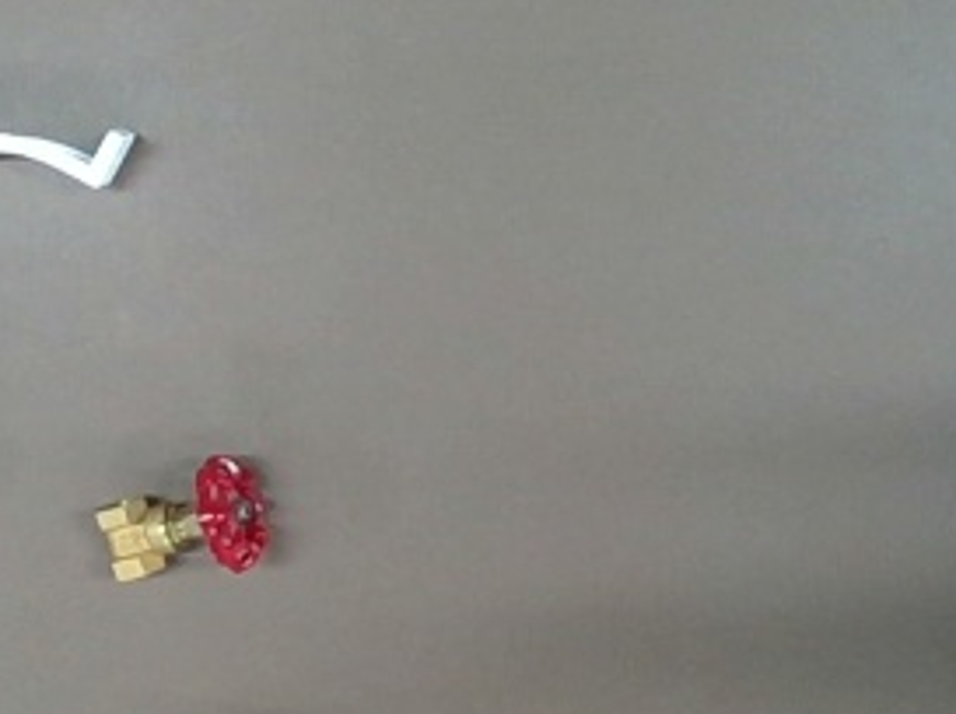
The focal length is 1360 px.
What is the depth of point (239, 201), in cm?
60.7
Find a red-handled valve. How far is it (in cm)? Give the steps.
Pixel: (229, 519)
Endpoints: (109, 550), (266, 501)
Apparent size = √((266 − 109)² + (550 − 501)²) = 164 px
Actual size ≈ 7.5 cm
Distance from the camera = focal length × actual size / apparent size = 1360 × 7.5 / 164 = 62.2 cm
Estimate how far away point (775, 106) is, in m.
0.587
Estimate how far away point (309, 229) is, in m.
0.607
